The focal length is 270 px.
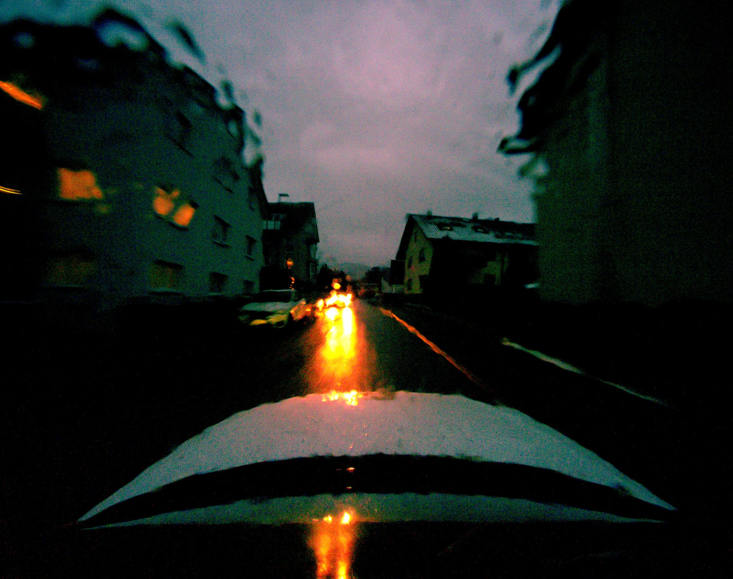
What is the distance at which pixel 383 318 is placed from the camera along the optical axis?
15219 mm

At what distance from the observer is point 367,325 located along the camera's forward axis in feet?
40.5

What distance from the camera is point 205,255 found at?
11936 mm

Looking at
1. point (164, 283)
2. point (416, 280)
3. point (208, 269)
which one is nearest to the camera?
point (164, 283)

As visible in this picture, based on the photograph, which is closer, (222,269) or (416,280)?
(222,269)

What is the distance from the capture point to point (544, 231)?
821 centimetres

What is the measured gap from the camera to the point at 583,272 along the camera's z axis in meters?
6.60

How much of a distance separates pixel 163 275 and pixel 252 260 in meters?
7.43

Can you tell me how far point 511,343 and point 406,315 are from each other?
29.6 feet

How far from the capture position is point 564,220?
7.33 meters

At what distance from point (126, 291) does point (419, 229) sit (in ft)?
91.1

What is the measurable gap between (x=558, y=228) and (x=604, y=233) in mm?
1878

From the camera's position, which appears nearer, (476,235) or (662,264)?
(662,264)

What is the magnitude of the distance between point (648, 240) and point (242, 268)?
1623 cm

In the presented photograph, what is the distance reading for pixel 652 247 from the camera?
4.94 meters

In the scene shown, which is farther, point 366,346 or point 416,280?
point 416,280

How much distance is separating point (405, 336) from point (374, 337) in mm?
1099

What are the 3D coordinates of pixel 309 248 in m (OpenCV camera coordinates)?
(-9.09, -5.72, 39.94)

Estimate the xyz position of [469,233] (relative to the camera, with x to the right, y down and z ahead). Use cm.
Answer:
(1049, -572, 2942)

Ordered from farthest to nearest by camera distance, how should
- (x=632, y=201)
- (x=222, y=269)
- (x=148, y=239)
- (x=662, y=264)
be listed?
1. (x=222, y=269)
2. (x=148, y=239)
3. (x=632, y=201)
4. (x=662, y=264)

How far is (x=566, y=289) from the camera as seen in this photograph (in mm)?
7218

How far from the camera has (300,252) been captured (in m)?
35.8

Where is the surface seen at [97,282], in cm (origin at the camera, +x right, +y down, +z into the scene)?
(-791, -15, 792)
